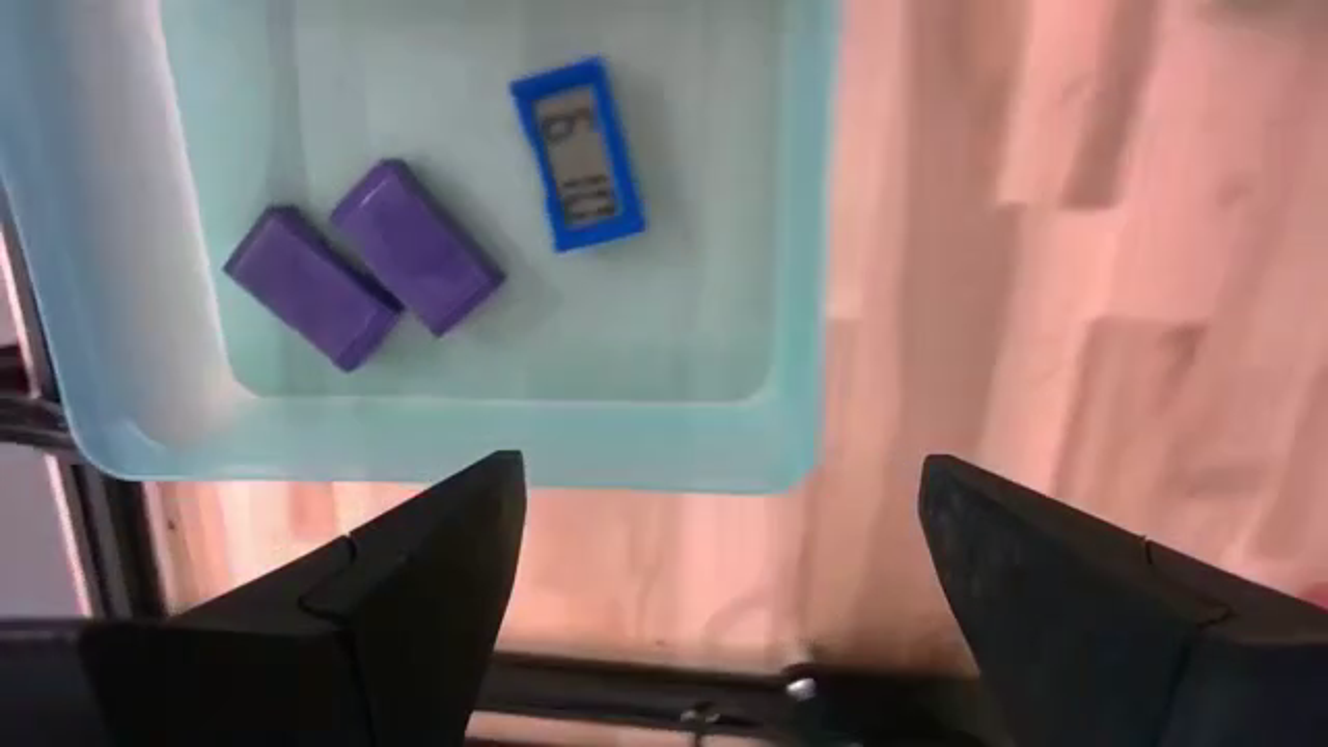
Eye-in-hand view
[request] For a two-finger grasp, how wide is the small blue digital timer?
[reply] 3.2 centimeters.
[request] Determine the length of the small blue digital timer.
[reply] 6.1 centimeters.
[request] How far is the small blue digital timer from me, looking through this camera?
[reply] 23.6 centimeters.
